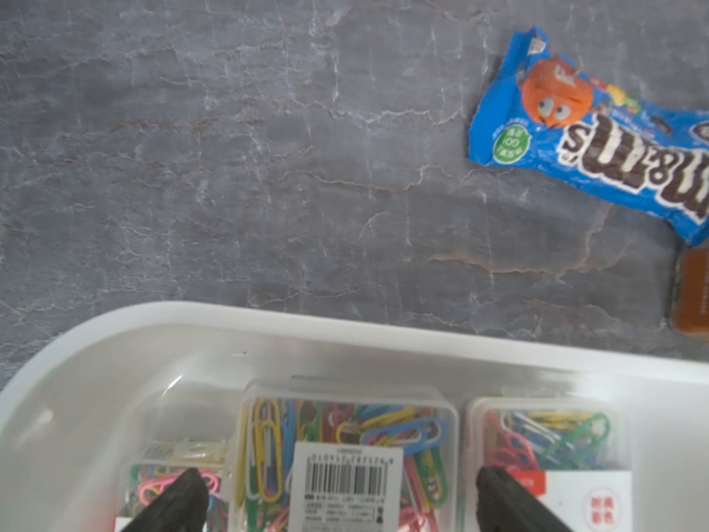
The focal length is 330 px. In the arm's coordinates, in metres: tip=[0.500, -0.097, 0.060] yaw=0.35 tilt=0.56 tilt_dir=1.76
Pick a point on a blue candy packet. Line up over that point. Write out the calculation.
Blue candy packet: at (662, 162)
Going straight down, the gripper lands at: (341, 481)
Offset right in the image ≈ 0.147 m
Offset up in the image ≈ 0.109 m
Image right, in the arm's axes = (cos(yaw), sin(yaw)) = (cos(0.35), sin(0.35)) = (0.939, 0.343)
Image up, in the arm's axes = (-sin(yaw), cos(yaw)) = (-0.343, 0.939)
Move = offset right × image right + offset up × image up = 0.147 × (0.939, 0.343) + 0.109 × (-0.343, 0.939) = (0.101, 0.153) m
New position = tip + move = (0.500, -0.097) + (0.101, 0.153) = (0.601, 0.056) m
Length of the move = √(0.101² + 0.153²) = 0.183 m
Lined up before the move (within 0.02 m)? 0.183 ≥ 0.02, so no
